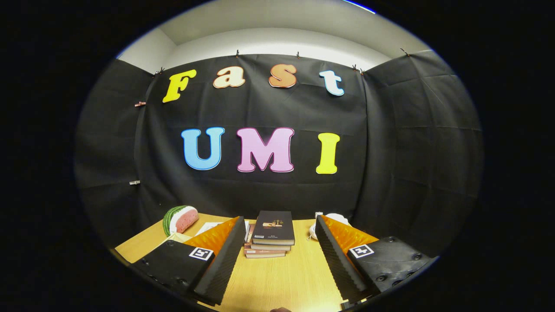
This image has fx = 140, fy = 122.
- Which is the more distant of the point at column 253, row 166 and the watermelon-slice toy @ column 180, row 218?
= point at column 253, row 166
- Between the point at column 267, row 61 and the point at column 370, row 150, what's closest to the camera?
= point at column 267, row 61
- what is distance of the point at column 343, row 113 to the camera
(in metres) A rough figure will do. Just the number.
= 0.95
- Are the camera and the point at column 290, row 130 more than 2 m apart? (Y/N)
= N
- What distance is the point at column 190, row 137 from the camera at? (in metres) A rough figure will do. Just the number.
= 0.84
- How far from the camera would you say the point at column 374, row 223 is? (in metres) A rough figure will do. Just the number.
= 0.86
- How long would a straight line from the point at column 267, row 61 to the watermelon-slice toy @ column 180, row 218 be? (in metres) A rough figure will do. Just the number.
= 1.32
